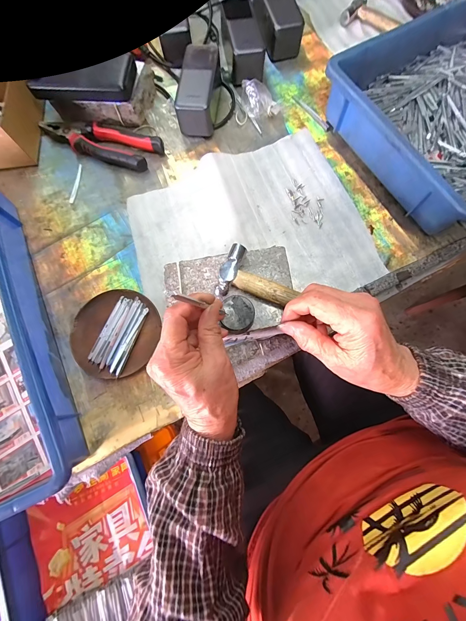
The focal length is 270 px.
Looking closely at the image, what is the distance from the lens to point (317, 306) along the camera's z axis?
21.3 cm

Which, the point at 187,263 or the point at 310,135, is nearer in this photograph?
the point at 187,263

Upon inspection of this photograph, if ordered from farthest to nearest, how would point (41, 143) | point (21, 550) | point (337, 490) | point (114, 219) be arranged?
point (21, 550), point (41, 143), point (114, 219), point (337, 490)

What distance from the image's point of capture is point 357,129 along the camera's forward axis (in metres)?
0.392

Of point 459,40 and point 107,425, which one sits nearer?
point 107,425

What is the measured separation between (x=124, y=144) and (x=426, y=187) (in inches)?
17.35

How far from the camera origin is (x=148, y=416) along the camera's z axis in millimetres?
332

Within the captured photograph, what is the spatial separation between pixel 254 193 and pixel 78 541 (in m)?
0.738

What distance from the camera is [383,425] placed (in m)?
0.323

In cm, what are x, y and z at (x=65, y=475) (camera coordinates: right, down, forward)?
(-16.3, 16.1, 26.0)

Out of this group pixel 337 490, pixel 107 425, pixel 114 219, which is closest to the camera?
pixel 337 490

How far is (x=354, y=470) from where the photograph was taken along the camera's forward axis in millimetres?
279

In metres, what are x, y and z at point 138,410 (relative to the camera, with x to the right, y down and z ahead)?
(-0.119, 0.127, 0.337)

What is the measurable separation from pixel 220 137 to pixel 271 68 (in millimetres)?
179

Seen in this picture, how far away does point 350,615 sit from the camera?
0.167m

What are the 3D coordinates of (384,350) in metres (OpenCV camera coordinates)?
(0.119, 0.031, 0.209)

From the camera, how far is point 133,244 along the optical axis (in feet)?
1.290

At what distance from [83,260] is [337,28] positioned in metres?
0.618

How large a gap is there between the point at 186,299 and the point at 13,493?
324 mm

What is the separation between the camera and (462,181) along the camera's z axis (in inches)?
15.49

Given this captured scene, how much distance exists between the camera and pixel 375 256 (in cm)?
37.1

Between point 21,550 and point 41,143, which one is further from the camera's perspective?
point 21,550
